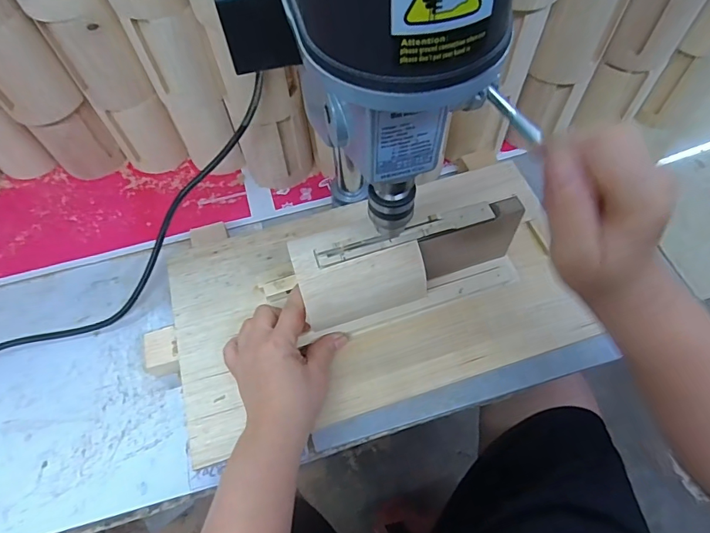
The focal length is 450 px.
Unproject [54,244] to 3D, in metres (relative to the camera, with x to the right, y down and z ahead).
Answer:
(-0.339, -0.025, 0.505)

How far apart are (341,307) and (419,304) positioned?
3.38 inches

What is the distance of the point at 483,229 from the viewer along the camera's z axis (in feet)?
1.191

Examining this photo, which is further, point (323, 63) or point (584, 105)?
point (584, 105)

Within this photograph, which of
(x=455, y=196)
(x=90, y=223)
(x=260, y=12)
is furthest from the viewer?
(x=90, y=223)

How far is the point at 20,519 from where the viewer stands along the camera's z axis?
370 mm

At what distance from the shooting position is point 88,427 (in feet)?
1.322

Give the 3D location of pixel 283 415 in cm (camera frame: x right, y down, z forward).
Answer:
(-5.2, 10.8, 32.4)

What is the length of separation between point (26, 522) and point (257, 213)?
34.7 cm

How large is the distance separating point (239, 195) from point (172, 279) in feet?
0.449

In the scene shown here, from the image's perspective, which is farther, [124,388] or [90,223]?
[90,223]

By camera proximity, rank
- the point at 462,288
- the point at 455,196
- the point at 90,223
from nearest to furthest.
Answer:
the point at 462,288, the point at 455,196, the point at 90,223

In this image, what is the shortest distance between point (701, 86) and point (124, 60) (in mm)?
616

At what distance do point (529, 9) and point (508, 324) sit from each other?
10.51 inches

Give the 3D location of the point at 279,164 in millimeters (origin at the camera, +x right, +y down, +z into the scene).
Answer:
(-84, -114, 499)

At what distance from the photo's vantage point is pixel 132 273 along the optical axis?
48.4cm

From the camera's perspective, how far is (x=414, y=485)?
3.193 ft

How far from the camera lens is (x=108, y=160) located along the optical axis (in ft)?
1.788

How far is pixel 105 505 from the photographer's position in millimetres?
373

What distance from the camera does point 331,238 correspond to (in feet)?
1.179

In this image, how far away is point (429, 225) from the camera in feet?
1.181

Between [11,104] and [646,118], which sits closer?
[11,104]

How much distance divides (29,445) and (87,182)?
12.03 inches
